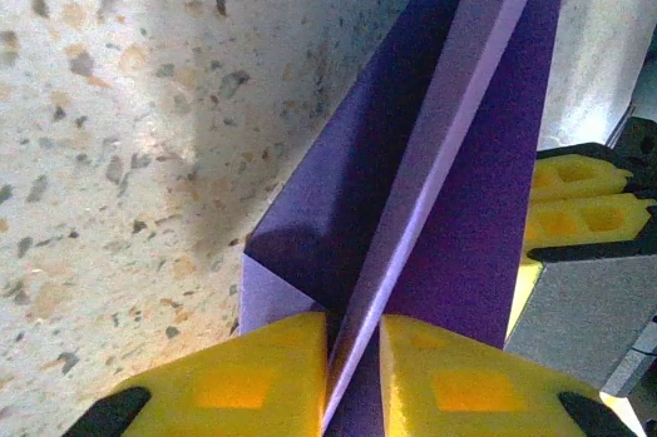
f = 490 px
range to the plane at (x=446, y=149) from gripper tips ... 5 centimetres.
